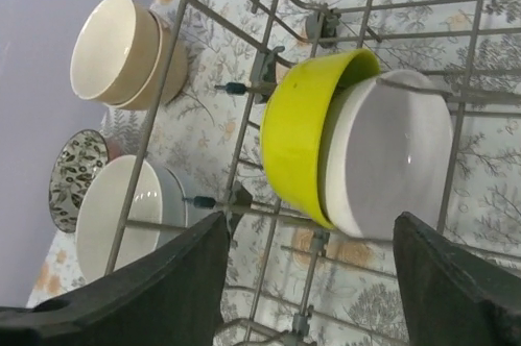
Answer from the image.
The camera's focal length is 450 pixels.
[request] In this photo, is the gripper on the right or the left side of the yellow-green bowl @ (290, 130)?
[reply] Right.
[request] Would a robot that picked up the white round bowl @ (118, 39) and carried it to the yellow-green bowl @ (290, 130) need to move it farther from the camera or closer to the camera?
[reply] Closer.
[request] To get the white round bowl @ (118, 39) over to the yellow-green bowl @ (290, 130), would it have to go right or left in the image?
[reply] Right.
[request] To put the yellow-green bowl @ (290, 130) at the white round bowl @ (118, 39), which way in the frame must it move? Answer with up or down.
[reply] Up.
